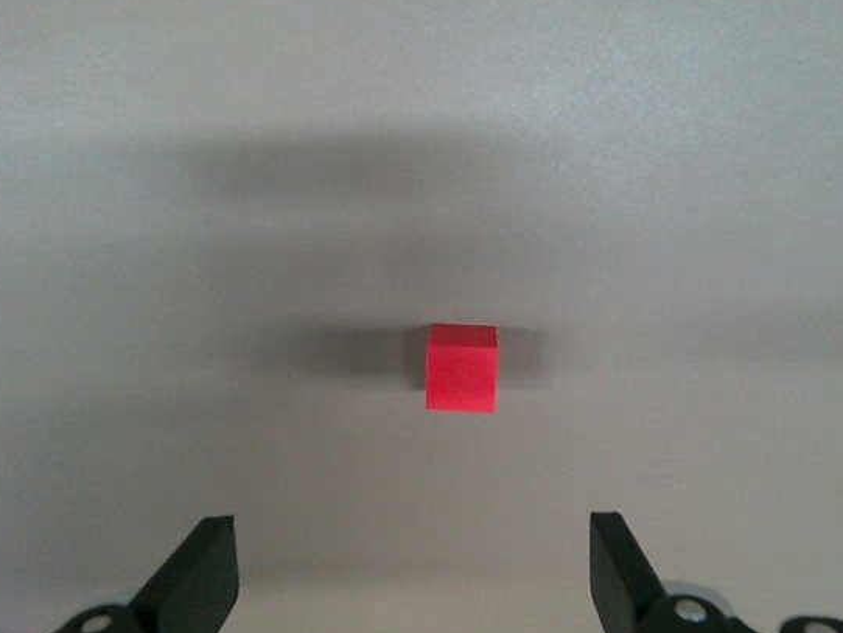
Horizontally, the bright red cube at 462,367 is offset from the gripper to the right.
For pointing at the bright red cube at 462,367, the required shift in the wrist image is up.
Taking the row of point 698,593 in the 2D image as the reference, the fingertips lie above it.
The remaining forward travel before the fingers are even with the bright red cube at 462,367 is 13.4 cm.
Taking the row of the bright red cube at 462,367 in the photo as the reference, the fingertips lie below it.
